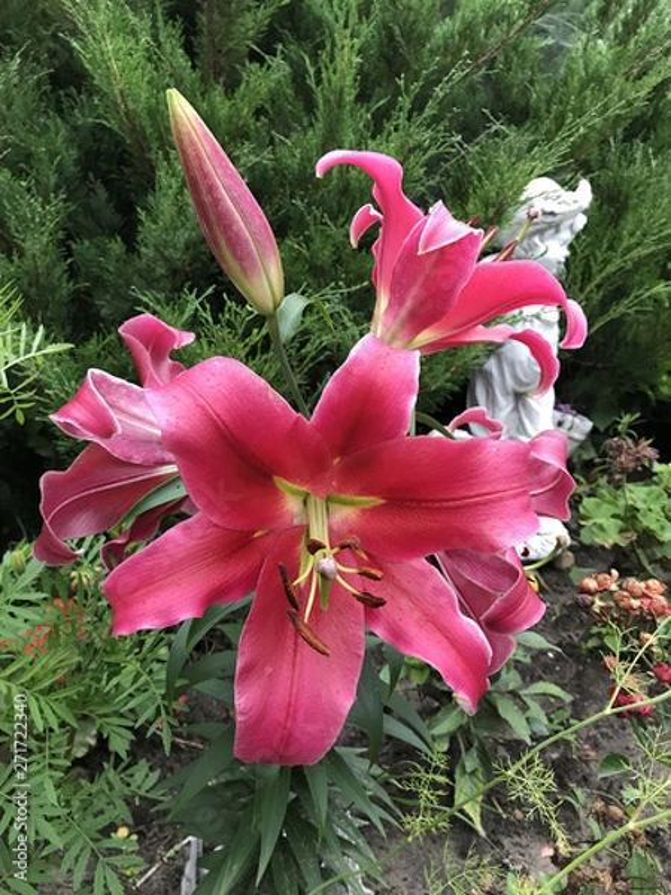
The width of the pink lily petal at pixel x=294, y=671 is 2.1 inches.
The second pink lily flower at pixel x=445, y=275 lies at a distance from the large pink lily bloom at pixel x=322, y=537 of about 5.3 inches.
The physical length of the unopened lily bud at pixel x=227, y=209 comes to roughly 4.5 inches.
From the viewpoint of this photo, the pink lily petal at pixel x=294, y=671 is 18.7 inches away.
